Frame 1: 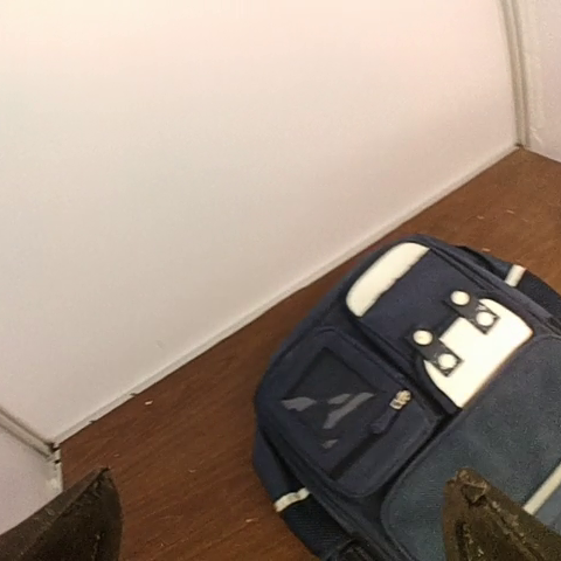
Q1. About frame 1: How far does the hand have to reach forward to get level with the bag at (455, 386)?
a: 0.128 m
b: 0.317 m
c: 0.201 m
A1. c: 0.201 m

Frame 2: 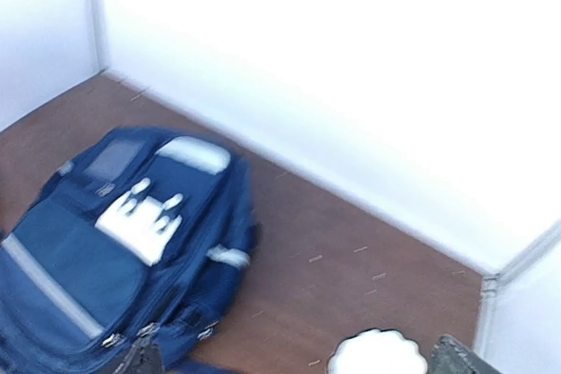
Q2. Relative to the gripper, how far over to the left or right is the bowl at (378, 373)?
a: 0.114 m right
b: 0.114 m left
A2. a: 0.114 m right

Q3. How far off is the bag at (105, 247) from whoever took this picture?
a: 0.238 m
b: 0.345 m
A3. b: 0.345 m

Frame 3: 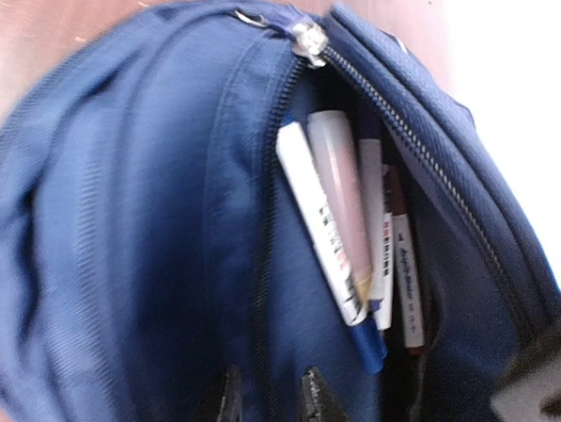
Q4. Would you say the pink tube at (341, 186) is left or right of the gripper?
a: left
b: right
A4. b: right

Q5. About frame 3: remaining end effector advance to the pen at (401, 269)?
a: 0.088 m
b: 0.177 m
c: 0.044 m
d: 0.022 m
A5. a: 0.088 m

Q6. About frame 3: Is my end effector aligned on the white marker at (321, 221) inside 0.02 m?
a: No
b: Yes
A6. a: No

